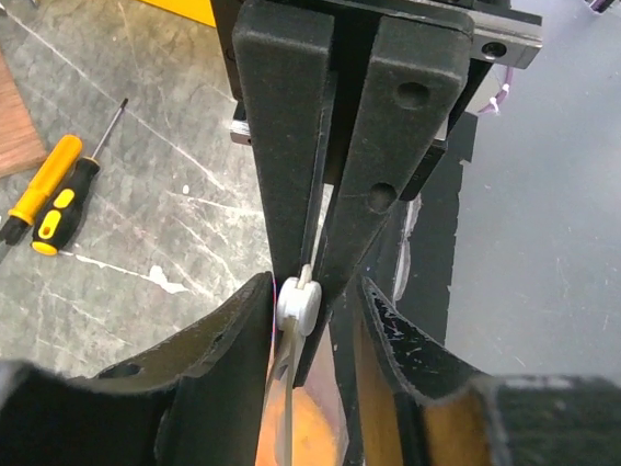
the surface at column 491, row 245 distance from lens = 0.469 m
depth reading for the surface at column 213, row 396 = 0.076 m
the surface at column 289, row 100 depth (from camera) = 0.112 m
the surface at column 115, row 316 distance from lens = 0.366 m
